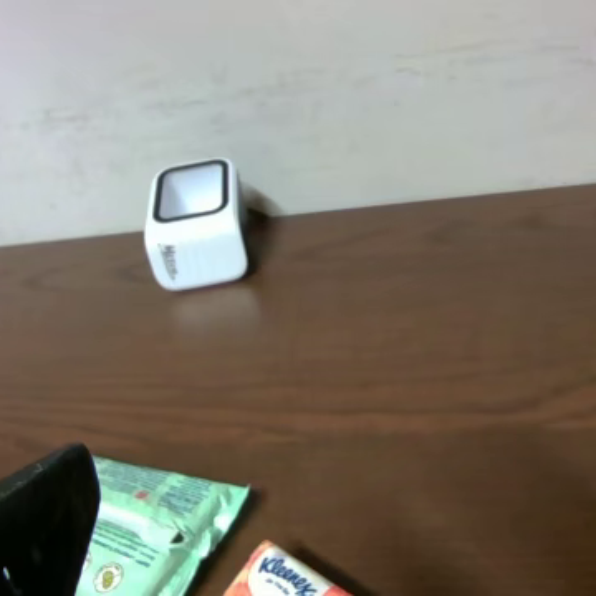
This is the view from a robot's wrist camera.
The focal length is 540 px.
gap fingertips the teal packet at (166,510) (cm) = 20.1
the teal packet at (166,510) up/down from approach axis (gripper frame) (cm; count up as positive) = -13.1
